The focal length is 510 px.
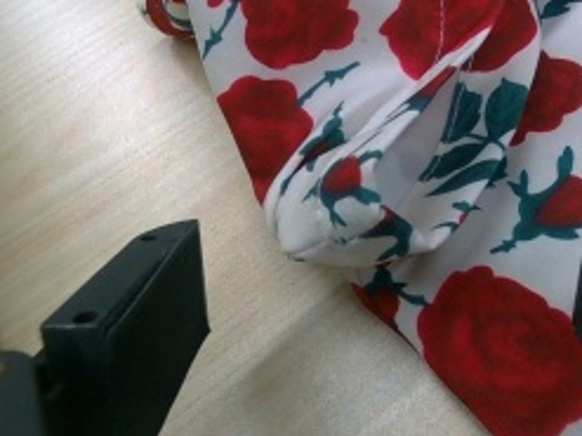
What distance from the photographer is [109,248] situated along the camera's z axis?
0.496 ft

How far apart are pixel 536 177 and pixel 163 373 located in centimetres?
8.1

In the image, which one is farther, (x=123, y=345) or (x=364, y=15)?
(x=364, y=15)

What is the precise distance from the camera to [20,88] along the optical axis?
0.709ft

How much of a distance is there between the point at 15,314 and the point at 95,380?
0.317ft

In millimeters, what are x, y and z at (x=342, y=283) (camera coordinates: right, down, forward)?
(12, 15, 120)

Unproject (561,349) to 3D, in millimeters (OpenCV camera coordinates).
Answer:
(51, 25, 92)

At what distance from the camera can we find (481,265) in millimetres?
104

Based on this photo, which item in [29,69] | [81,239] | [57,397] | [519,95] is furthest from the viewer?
[29,69]

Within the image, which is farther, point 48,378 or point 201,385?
point 201,385

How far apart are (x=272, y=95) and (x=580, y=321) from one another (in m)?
0.08

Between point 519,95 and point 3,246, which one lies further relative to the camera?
point 3,246

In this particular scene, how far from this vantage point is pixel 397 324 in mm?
109

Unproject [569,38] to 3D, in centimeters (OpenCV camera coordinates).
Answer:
(7.7, -5.0, 13.4)

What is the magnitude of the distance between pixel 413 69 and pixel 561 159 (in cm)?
3.9

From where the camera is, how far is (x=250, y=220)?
0.458ft

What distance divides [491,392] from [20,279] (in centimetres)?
13.2

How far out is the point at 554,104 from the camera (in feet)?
0.41

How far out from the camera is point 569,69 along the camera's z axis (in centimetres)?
12.8

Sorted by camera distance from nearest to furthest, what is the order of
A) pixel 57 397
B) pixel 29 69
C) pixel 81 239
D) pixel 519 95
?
pixel 57 397 < pixel 519 95 < pixel 81 239 < pixel 29 69

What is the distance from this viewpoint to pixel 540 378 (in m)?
0.09

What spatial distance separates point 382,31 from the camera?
0.363ft
